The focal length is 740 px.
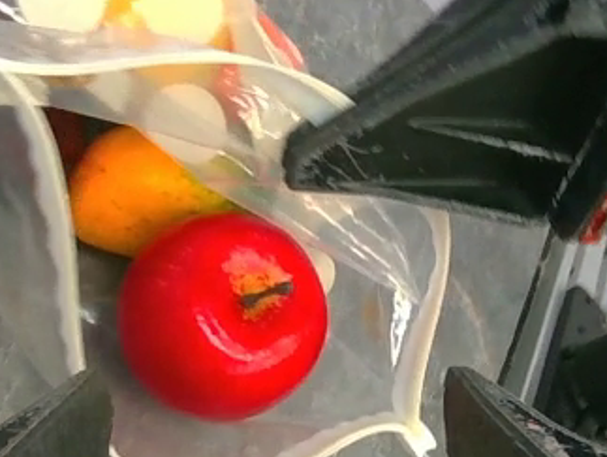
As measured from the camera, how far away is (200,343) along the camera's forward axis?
254 mm

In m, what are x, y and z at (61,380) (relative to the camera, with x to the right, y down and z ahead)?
(-0.090, 0.056, 0.265)

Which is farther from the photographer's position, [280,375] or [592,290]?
[592,290]

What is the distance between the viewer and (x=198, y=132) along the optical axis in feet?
0.797

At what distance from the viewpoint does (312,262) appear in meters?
0.295

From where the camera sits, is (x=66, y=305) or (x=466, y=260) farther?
(x=466, y=260)

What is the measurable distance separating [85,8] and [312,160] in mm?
104

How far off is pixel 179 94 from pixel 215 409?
11.0 centimetres

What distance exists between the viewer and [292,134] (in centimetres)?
21.8

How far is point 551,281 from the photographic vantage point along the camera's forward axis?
0.566 m

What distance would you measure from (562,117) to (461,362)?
26.0 centimetres

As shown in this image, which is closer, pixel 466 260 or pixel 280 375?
pixel 280 375

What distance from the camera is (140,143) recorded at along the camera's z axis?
285 mm

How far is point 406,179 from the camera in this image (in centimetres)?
21.8

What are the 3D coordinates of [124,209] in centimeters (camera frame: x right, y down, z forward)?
(-7.0, -0.7, 28.6)

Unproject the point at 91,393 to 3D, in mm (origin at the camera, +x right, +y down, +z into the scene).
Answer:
(-38, 29, 128)

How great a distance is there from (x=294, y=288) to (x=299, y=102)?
0.082 m

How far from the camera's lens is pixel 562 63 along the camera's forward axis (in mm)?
196

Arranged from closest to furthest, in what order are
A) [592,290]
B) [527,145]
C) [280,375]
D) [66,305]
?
[527,145] → [66,305] → [280,375] → [592,290]

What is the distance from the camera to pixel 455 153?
215mm

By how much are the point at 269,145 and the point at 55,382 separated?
122 mm

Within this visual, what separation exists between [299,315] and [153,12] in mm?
120

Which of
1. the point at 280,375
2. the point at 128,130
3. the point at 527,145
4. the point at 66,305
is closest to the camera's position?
the point at 527,145
